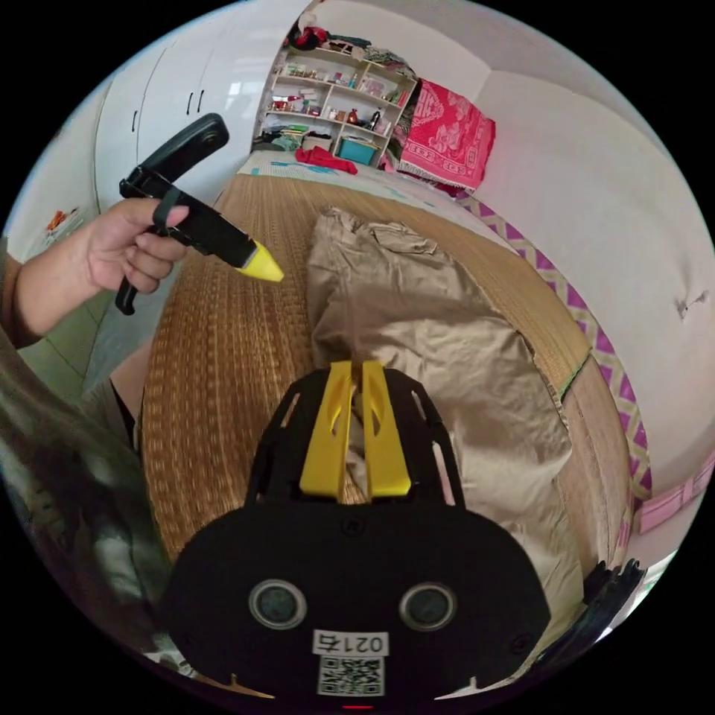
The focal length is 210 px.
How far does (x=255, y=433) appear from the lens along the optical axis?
247mm

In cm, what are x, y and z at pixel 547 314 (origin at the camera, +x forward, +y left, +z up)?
(103.4, -119.6, 33.4)

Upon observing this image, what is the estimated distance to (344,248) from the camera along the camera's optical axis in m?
0.496

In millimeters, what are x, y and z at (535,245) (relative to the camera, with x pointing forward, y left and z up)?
(1633, -1923, 1330)

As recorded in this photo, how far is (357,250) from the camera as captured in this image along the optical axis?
508 mm

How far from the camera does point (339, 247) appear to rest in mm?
490

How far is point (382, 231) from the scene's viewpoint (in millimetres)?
595

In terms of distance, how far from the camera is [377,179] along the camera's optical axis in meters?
1.391

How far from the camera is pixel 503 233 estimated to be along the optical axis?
6.270 feet

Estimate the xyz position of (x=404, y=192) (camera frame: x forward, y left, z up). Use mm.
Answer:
(1374, -352, 1411)

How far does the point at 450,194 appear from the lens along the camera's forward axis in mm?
2192

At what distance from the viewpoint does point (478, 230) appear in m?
1.531

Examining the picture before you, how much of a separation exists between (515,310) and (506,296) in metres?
0.088
